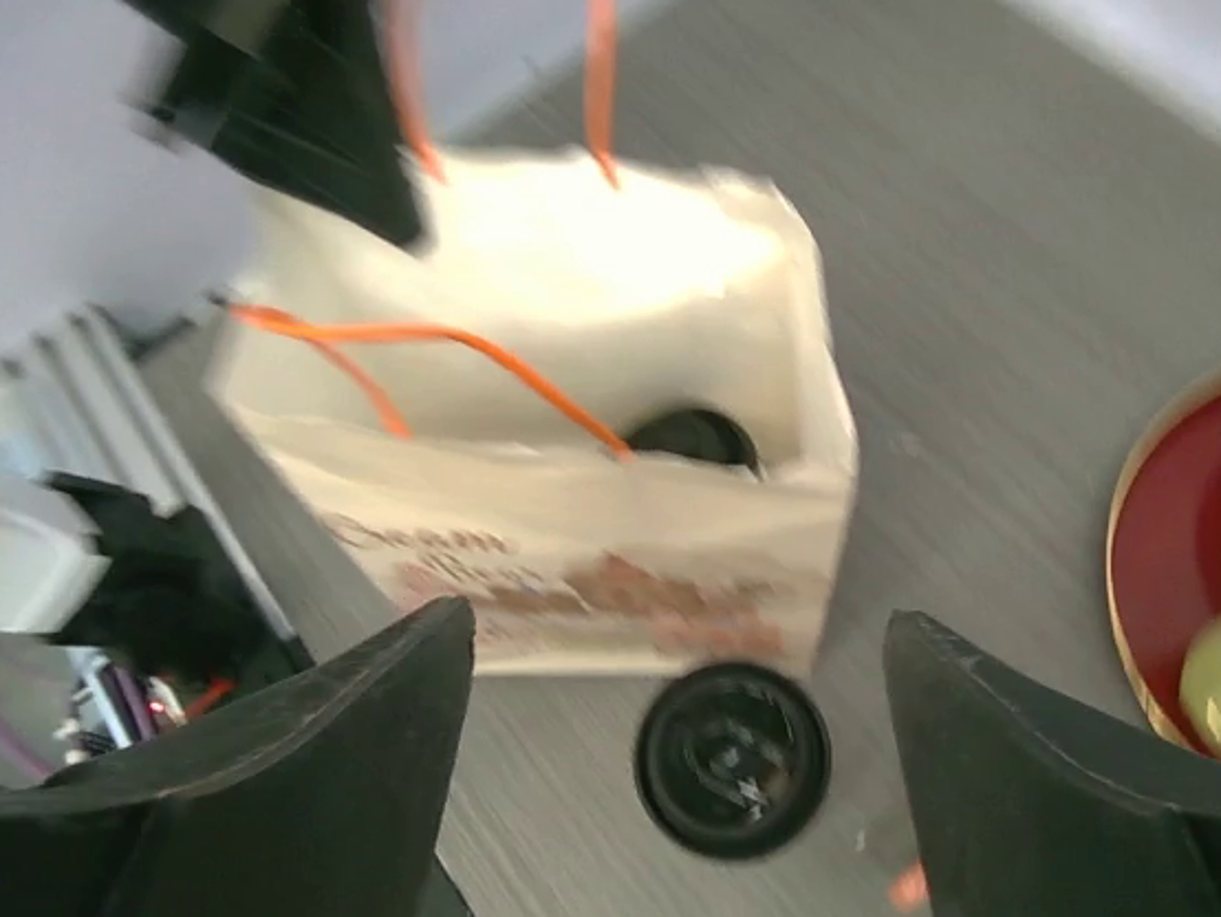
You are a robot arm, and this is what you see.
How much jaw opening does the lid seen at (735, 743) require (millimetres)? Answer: About 85 millimetres, judging by the image.
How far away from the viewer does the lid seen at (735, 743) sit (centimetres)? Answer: Depth: 37.7 centimetres.
